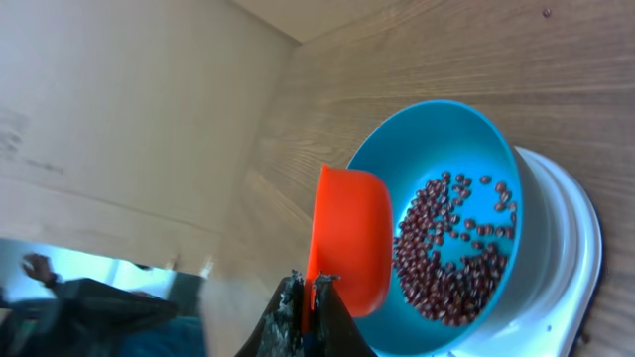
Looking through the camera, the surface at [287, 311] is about 0.070 meters away.
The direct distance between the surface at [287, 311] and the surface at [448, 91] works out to 0.347 meters.
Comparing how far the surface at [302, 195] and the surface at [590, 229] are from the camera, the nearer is the surface at [590, 229].
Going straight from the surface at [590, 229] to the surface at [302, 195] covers 0.444 meters.
